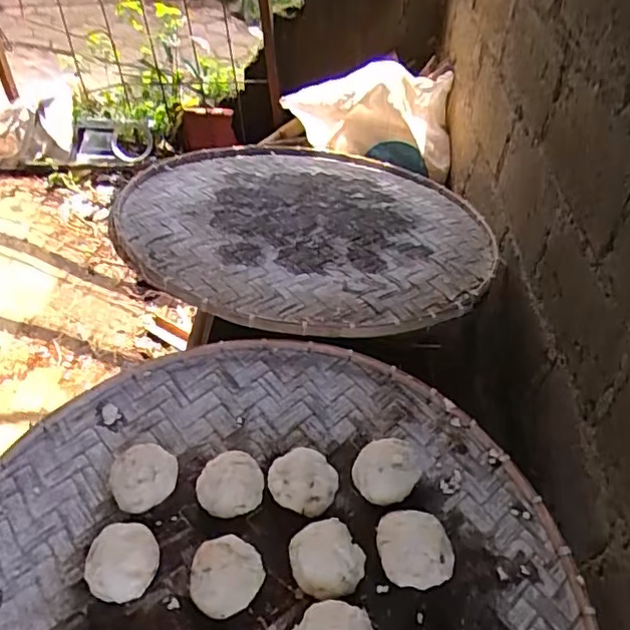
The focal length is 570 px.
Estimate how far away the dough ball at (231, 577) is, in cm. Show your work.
Edges: (227, 534), (227, 619)
Real size ≈ 9.2 cm
Apparent size = 619 - 534 = 85 px
Distance from the camera = focal length × real size / apparent size = 570 × 9.2 / 85 = 61.7 cm
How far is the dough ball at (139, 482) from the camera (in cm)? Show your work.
Edges: (142, 443), (142, 513)
Real size ≈ 8.4 cm
Apparent size = 513 - 443 = 70 px
Distance from the camera = focal length × real size / apparent size = 570 × 8.4 / 70 = 68.4 cm
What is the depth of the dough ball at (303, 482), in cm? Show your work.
Edges: (267, 482), (338, 482)
Real size ≈ 8.8 cm
Apparent size = 338 - 267 = 71 px
Distance from the camera = focal length × real size / apparent size = 570 × 8.8 / 71 = 70.6 cm
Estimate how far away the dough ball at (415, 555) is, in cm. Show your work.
Edges: (416, 510), (416, 590)
Real size ≈ 9.2 cm
Apparent size = 590 - 510 = 80 px
Distance from the camera = focal length × real size / apparent size = 570 × 9.2 / 80 = 65.5 cm
